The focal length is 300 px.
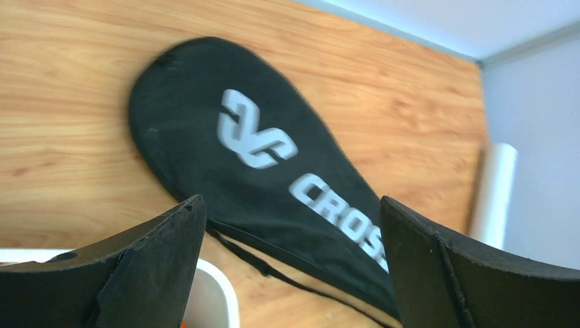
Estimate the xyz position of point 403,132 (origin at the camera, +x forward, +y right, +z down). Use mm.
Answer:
(583, 213, -69)

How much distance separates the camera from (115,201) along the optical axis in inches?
12.03

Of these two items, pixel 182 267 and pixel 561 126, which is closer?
pixel 182 267

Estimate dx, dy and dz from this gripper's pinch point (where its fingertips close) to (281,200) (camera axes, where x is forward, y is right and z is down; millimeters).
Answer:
(233, -17, 26)

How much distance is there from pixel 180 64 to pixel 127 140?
0.103 m

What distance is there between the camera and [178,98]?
0.328 m

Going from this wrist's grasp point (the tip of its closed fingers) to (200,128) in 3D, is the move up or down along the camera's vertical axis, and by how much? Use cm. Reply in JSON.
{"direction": "up", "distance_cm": 6.1}

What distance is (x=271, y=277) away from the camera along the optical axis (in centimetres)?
39.2

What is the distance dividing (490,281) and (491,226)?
0.672 m

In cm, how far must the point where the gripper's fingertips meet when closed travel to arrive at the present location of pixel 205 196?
21.1

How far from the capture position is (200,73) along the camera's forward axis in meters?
0.347

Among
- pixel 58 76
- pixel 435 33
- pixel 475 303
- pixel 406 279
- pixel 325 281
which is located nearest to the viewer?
pixel 475 303

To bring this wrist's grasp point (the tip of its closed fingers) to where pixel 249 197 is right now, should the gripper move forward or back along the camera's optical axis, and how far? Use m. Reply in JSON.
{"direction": "forward", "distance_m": 0.211}

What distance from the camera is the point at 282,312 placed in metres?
0.394

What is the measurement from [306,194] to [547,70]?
0.746 meters

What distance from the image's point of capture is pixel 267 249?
382 mm

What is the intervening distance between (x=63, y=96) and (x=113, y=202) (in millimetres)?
117

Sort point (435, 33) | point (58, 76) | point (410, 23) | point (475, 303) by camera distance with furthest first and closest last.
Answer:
point (435, 33), point (410, 23), point (58, 76), point (475, 303)

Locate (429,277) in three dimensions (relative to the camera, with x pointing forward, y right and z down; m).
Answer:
(0.094, 0.043, 0.035)

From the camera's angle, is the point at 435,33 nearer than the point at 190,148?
No

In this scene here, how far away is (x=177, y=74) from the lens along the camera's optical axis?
0.331m

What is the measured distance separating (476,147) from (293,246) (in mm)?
595

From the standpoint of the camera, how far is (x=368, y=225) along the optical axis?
1.444ft

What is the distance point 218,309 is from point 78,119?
9.36 inches

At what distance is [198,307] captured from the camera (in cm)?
31.3

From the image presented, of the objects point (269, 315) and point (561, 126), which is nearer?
point (269, 315)

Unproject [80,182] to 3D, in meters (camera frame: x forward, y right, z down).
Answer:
(0.291, -0.214, 0.016)
